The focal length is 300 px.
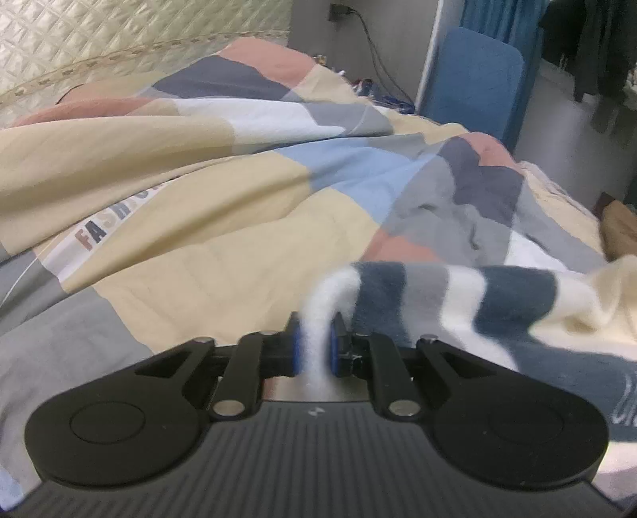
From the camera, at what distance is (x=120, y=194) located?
0.208 metres

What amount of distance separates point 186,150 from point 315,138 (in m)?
0.176

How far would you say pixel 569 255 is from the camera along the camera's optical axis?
1.135ft

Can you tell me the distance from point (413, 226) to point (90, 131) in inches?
12.87

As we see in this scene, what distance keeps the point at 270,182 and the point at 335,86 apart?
0.389 meters

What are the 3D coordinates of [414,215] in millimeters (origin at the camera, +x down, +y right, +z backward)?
(-39, 109, -329)

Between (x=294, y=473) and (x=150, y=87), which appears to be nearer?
(x=294, y=473)

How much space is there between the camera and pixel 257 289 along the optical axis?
22.7 centimetres

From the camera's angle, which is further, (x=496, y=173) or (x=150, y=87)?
(x=496, y=173)

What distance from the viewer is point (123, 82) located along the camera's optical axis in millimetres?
439

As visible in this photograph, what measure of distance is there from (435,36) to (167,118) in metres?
1.272

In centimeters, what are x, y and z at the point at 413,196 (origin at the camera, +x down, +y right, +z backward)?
(-6.3, 11.1, -33.8)

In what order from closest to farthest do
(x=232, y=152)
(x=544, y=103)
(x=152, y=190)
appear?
(x=152, y=190) < (x=232, y=152) < (x=544, y=103)

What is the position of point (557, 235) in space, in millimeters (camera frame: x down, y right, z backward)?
(-23, 390, -376)

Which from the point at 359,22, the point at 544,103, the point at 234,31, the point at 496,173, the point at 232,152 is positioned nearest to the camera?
the point at 232,152

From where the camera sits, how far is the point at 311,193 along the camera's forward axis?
31.1 centimetres

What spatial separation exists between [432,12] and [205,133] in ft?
4.151

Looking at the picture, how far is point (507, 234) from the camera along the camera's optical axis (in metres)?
0.357

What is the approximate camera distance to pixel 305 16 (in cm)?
93.6

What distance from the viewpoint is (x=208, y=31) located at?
603mm

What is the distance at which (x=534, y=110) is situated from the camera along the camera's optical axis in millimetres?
1548

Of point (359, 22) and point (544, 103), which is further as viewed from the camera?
point (544, 103)

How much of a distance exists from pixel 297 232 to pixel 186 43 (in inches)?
26.21
